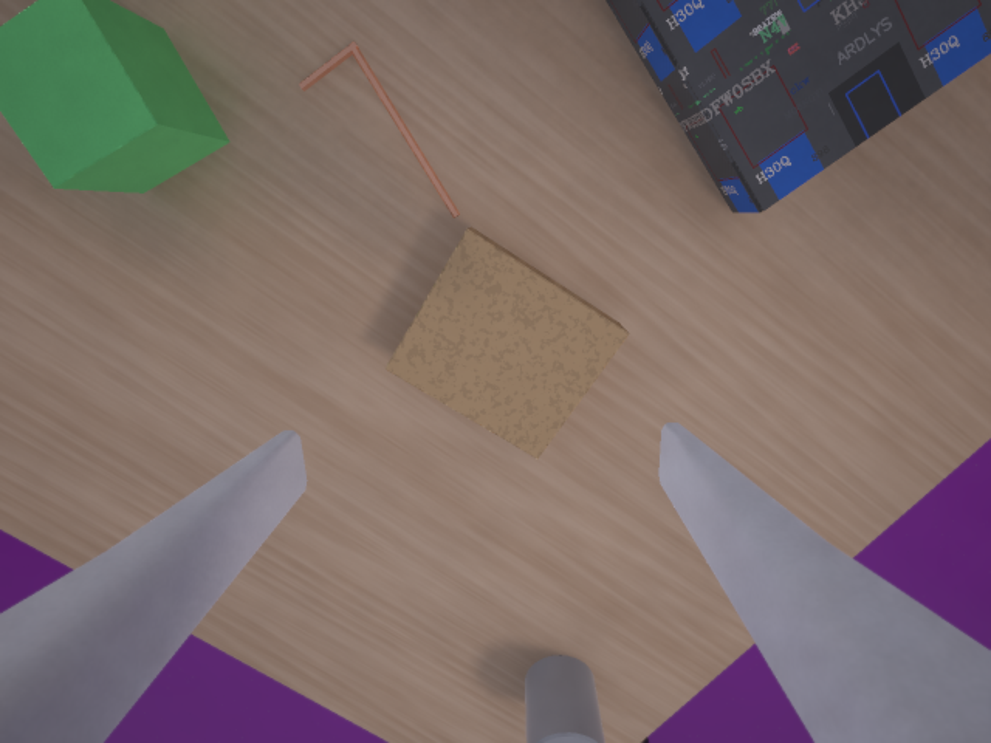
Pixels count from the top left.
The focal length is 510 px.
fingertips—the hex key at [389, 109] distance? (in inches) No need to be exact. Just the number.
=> 6
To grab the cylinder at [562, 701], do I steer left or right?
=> right
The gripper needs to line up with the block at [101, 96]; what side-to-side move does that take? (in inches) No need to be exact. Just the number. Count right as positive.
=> -5
